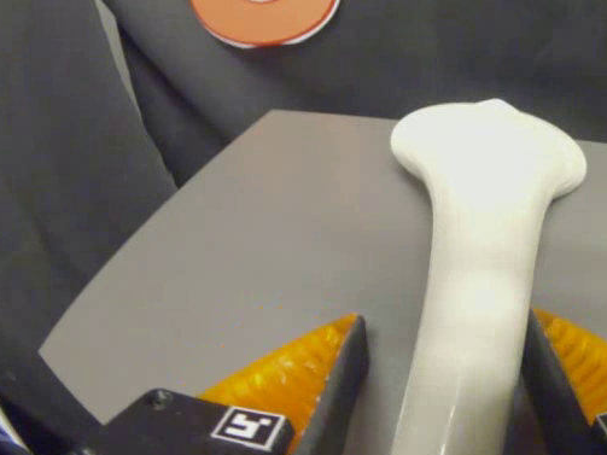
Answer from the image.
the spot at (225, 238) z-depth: 20.2 cm
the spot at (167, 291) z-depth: 18.9 cm
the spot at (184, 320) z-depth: 17.2 cm
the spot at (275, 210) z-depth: 20.5 cm
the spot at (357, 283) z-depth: 16.0 cm
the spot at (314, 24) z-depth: 39.0 cm
